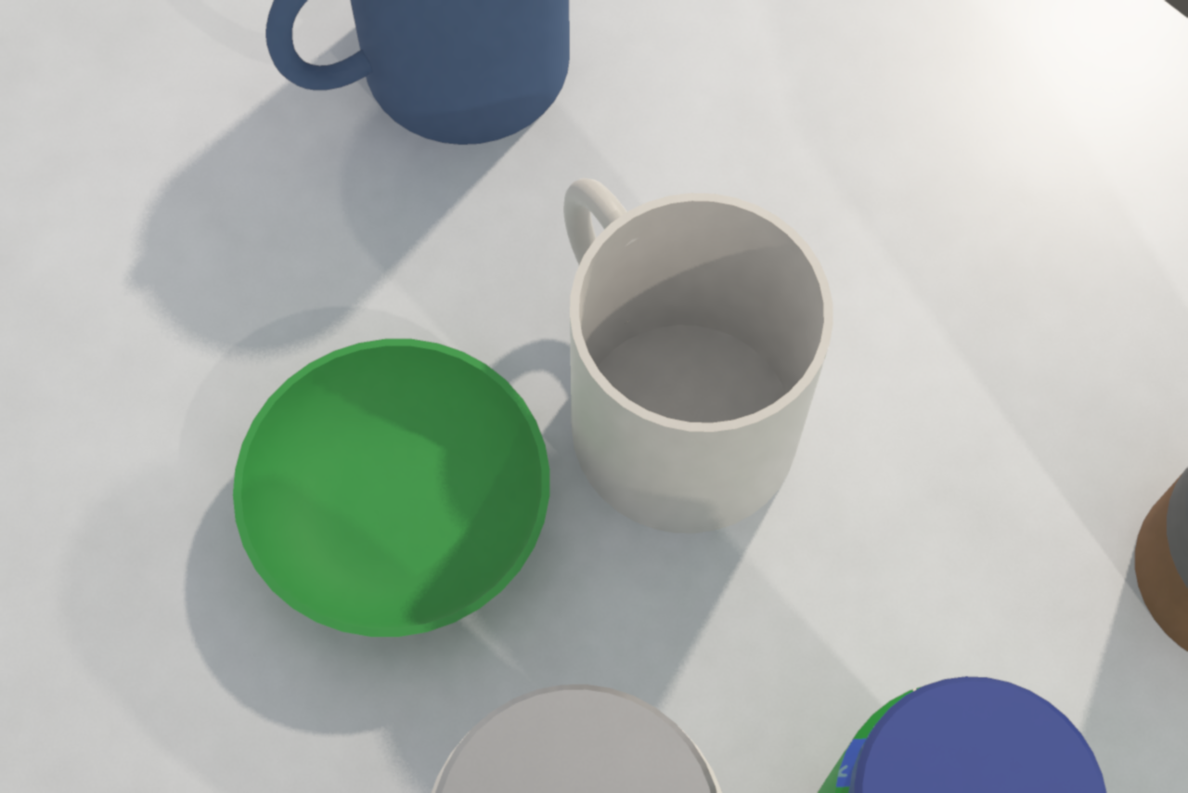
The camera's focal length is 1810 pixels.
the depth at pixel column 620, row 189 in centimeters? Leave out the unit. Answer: 72.5
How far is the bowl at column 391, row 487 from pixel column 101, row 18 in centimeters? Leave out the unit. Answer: 24.6
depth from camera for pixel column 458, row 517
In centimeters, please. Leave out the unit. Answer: 66.8
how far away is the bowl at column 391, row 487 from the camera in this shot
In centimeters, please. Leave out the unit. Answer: 67.2
